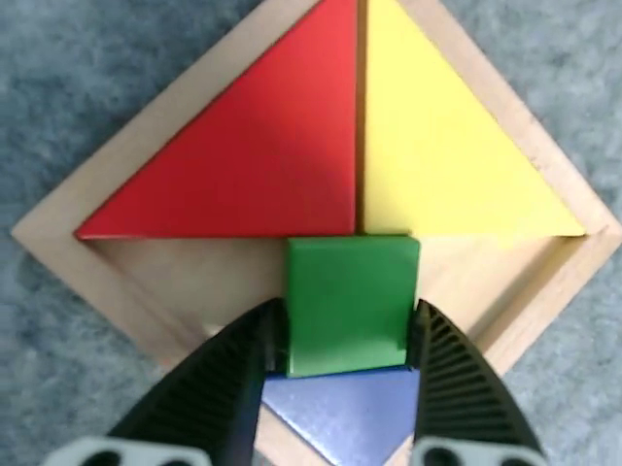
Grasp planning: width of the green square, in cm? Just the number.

3.3

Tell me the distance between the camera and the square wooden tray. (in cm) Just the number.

10.9

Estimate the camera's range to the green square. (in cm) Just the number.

11.1

